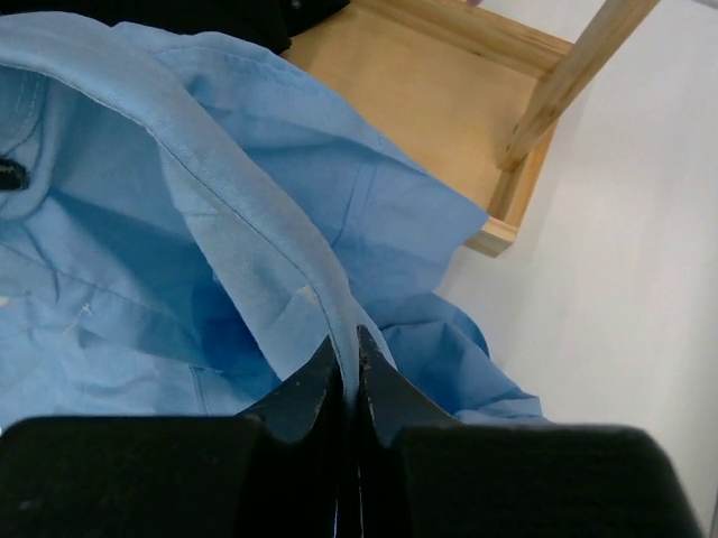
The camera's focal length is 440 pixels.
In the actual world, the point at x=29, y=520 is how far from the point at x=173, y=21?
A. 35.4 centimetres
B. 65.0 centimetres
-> A. 35.4 centimetres
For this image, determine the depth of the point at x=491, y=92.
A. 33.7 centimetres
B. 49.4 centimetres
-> B. 49.4 centimetres
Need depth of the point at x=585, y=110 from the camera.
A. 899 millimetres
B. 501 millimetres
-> B. 501 millimetres
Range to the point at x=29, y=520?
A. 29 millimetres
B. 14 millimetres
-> A. 29 millimetres
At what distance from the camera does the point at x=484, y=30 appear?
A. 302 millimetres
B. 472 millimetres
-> B. 472 millimetres
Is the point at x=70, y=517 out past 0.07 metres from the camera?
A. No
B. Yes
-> A. No
